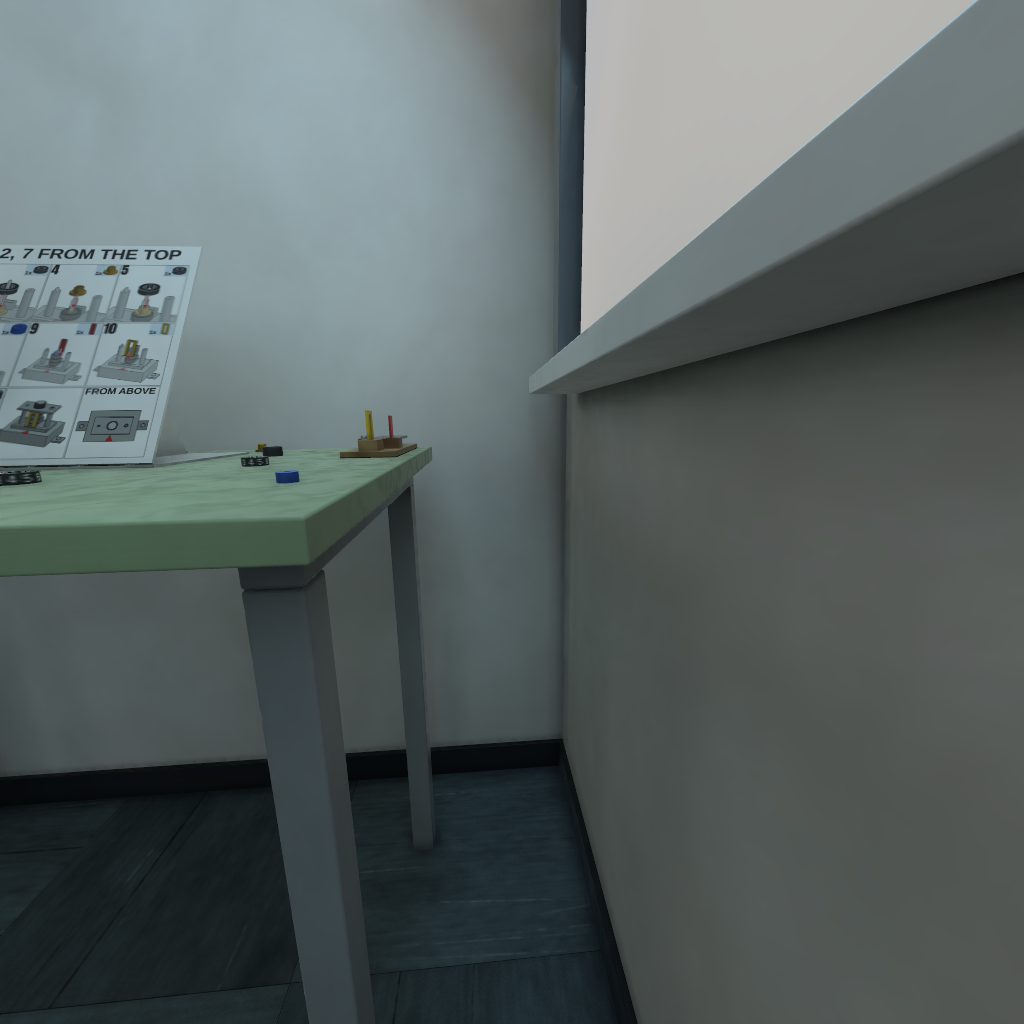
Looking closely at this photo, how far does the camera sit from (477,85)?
0.763 meters

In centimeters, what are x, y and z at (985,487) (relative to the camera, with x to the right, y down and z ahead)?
(17.4, -0.9, 15.7)

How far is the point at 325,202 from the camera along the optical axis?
783mm

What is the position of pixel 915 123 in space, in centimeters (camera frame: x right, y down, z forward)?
(8.5, -8.2, 9.0)

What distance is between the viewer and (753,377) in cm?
28.6

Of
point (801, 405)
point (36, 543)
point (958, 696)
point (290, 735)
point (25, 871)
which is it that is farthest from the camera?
point (25, 871)

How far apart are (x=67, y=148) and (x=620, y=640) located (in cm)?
122.7

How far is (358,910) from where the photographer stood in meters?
0.366

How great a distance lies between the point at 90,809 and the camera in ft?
3.152

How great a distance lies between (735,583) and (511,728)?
2.915 feet

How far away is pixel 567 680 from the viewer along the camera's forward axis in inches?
38.33

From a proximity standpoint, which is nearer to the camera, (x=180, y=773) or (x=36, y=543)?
(x=36, y=543)

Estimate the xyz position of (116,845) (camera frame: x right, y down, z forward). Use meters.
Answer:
(-0.813, 0.685, 0.877)

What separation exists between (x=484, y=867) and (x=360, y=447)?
0.830 m

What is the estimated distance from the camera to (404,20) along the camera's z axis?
73.5 centimetres

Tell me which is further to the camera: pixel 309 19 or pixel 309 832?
pixel 309 19

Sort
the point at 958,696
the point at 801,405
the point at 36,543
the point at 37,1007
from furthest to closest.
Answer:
the point at 37,1007 → the point at 801,405 → the point at 36,543 → the point at 958,696

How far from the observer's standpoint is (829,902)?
235mm

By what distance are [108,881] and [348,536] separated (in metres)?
1.020

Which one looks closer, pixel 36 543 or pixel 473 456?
pixel 36 543

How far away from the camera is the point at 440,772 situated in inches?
41.00

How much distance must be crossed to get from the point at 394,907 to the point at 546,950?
0.273m

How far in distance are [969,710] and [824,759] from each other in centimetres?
9.4
